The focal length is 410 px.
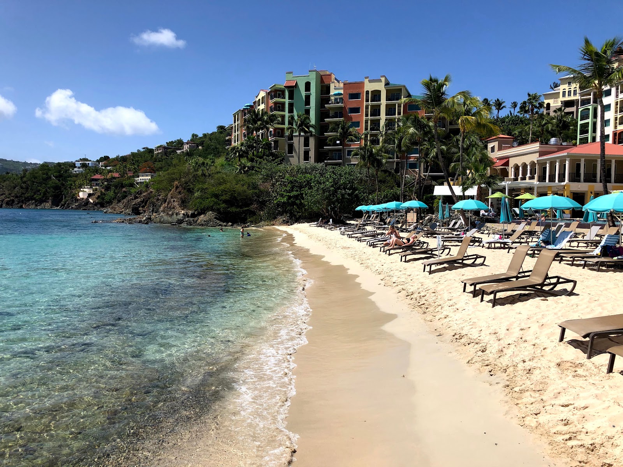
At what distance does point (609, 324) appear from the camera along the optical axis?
5.21m

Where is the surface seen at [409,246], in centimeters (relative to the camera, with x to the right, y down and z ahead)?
(400, 52, 1656)

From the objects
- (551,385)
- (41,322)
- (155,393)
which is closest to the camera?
(551,385)

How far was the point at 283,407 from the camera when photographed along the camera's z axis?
5.34m

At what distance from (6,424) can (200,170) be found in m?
64.9

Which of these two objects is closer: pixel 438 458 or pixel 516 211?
pixel 438 458

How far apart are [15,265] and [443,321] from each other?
67.3 feet

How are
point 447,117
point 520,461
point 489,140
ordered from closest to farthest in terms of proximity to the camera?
point 520,461 → point 447,117 → point 489,140

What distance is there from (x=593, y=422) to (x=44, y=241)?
38.4 m

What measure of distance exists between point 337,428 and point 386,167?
57469 mm

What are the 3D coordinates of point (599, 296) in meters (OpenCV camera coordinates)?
(5.60, 1.23, 7.90)

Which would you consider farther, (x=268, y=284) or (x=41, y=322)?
(x=268, y=284)

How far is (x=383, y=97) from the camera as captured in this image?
6362 cm

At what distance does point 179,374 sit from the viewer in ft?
21.7

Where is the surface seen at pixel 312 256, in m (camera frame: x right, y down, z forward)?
(0.03, 1.21, 21.23)

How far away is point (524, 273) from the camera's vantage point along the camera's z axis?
1073 cm

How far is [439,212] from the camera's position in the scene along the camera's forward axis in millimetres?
31359

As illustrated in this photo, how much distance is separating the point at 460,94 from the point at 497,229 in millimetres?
9782

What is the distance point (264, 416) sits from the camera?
5.14 m

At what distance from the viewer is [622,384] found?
4.45 metres

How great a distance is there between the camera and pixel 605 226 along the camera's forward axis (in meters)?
18.0

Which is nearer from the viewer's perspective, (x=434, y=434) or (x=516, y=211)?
(x=434, y=434)

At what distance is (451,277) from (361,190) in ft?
117
